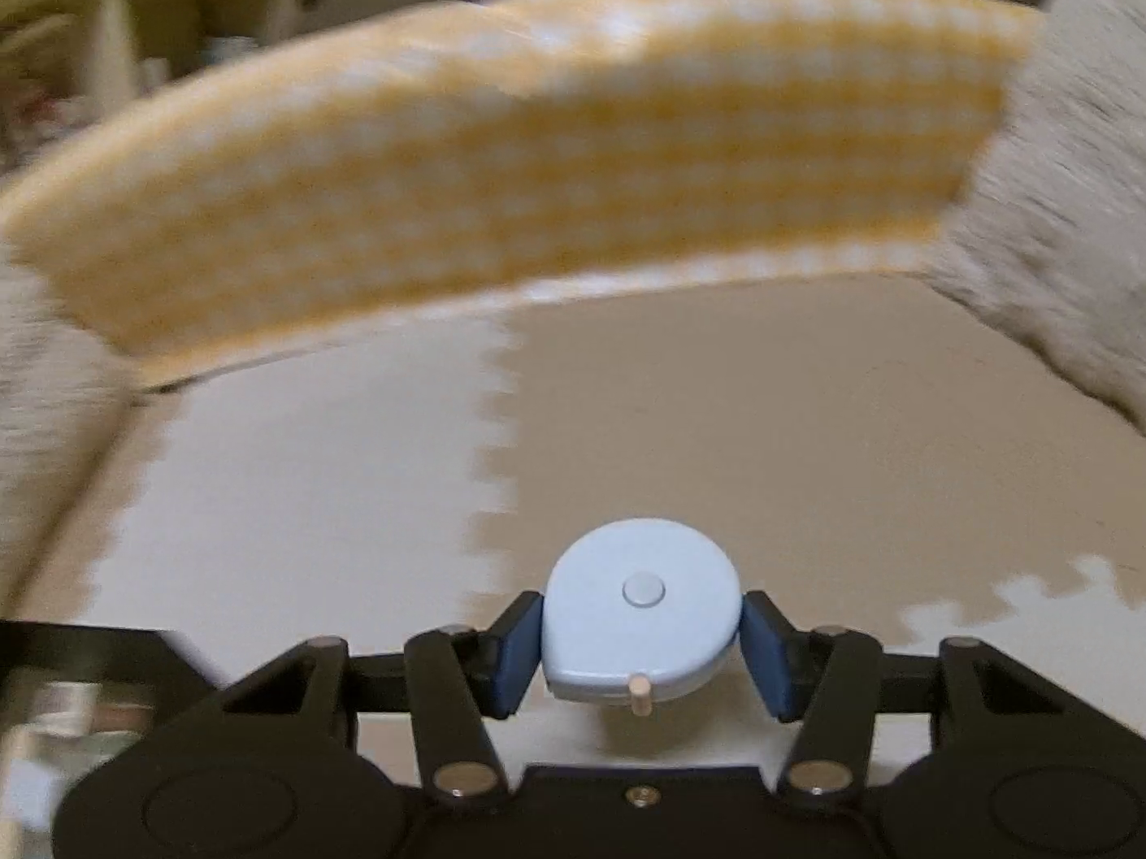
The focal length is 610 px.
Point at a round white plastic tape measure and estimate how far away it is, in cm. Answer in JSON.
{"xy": [641, 600], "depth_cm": 13.1}
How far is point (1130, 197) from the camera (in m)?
0.24
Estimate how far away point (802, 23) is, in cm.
28.6
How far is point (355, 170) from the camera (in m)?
0.32
